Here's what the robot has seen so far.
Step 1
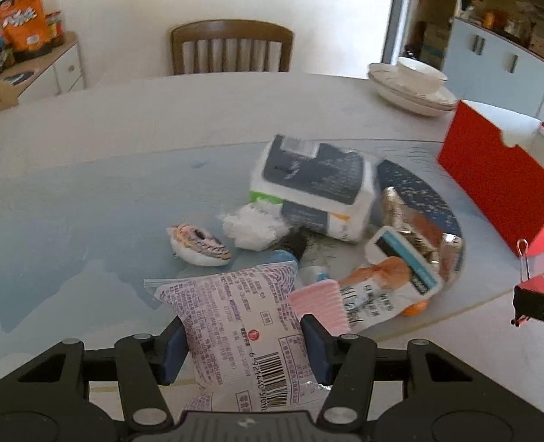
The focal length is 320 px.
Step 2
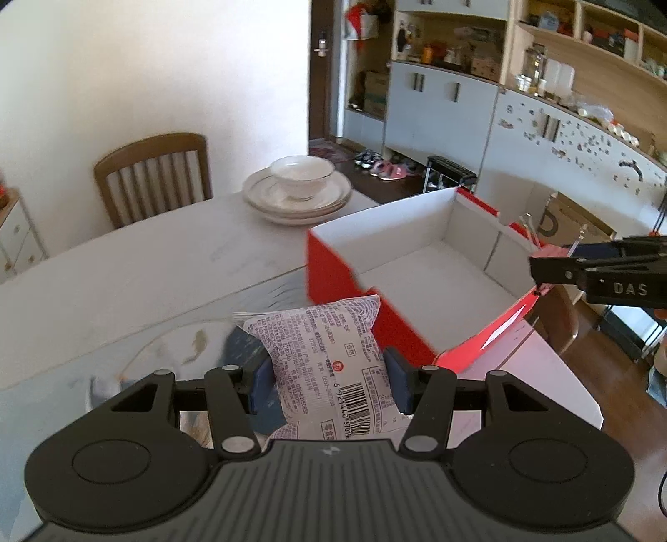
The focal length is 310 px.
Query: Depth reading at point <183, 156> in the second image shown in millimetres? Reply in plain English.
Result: Close to 1016 mm.
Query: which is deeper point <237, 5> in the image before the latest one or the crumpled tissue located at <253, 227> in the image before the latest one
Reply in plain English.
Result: Point <237, 5> in the image before the latest one is deeper.
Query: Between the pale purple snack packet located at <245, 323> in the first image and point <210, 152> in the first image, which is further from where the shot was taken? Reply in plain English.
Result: My answer is point <210, 152> in the first image.
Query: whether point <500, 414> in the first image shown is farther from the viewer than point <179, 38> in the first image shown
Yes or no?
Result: No.
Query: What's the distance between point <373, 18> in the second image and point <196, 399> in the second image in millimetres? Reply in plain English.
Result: I get 3256 mm.
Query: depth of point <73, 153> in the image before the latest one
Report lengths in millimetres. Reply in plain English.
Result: It's roughly 401 mm from the lens.
